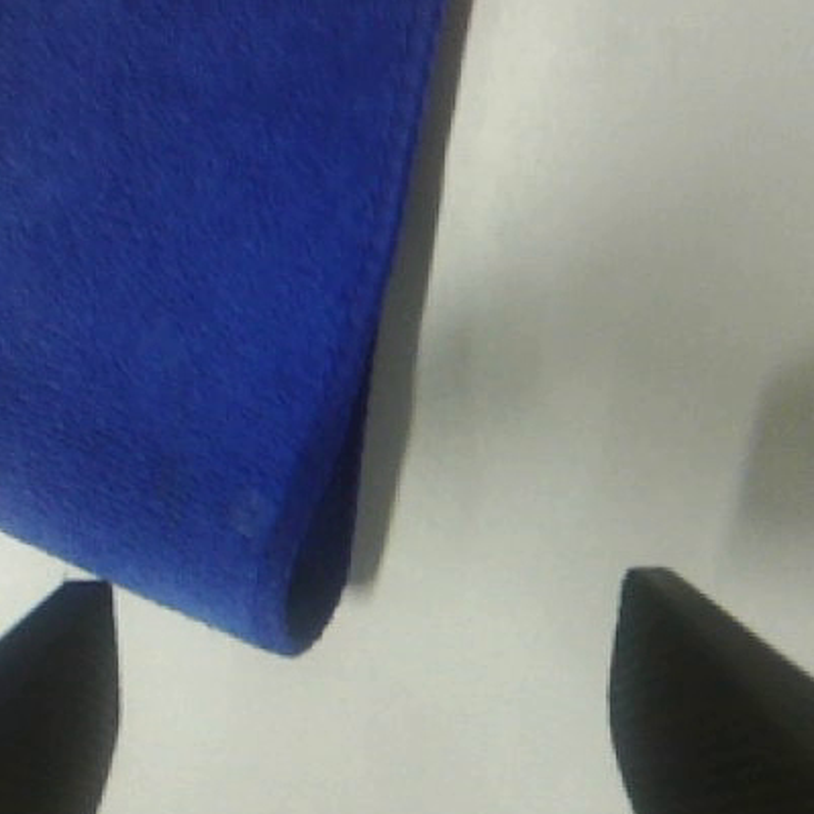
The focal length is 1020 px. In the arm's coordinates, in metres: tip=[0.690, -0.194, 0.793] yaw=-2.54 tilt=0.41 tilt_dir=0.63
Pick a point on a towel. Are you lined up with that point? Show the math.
Towel: pixel (74, 237)
Going straight down, the gripper lands at: (474, 480)
Gap right in the picture ≈ -0.073 m
Gap up in the picture ≈ 0.032 m
Picture right, in the arm's axes = (cos(yaw), sin(yaw)) = (cos(-2.54), sin(-2.54)) = (-0.824, -0.566)
Picture up, in the arm's axes = (-sin(yaw), cos(yaw)) = (0.566, -0.824)
Move = gap right × picture right + gap up × picture up = -0.073 × (-0.824, -0.566) + 0.032 × (0.566, -0.824) = (0.078, 0.015) m
Goal = tip + move = (0.690, -0.194) + (0.078, 0.015) = (0.768, -0.179) m
Length of the move = √(0.078² + 0.015²) = 0.079 m
Lined up (within 0.02 m)? 0.079 ≥ 0.02, so no
